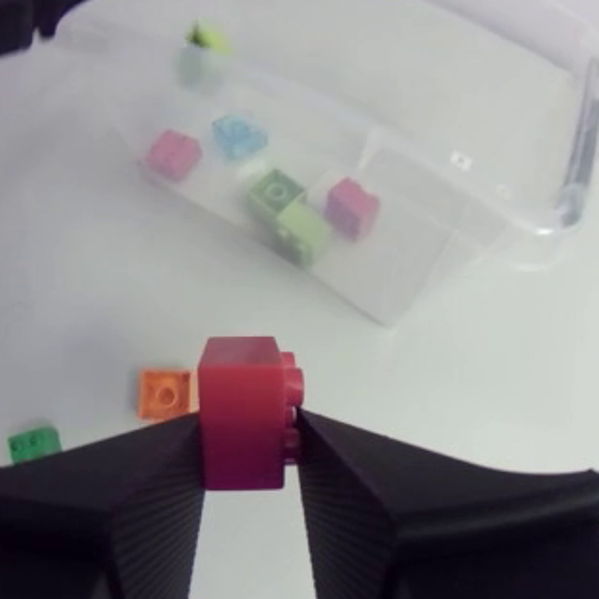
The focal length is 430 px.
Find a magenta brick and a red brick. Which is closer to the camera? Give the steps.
Magenta brick: at (354, 204), depth: about 17.8 cm
Red brick: at (244, 385), depth: about 9.7 cm
Depths: 9.7 < 17.8
Answer: red brick
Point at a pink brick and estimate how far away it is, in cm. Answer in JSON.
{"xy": [173, 153], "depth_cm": 25.4}
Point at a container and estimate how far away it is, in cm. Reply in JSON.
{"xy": [487, 219], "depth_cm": 11.0}
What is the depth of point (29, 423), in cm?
26.5
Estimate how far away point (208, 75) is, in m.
0.14
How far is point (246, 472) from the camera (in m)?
0.10
